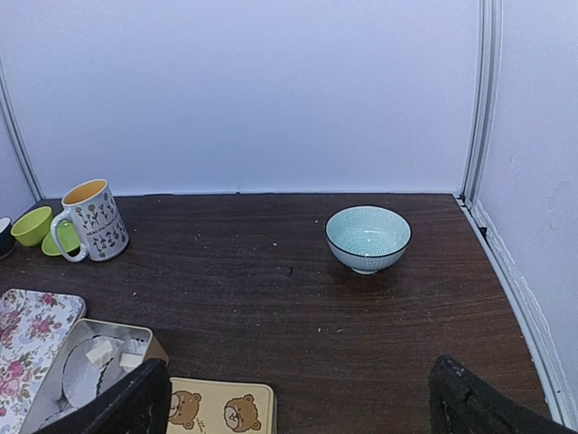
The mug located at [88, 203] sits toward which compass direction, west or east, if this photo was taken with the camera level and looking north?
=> west
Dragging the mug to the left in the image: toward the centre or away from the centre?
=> away from the centre
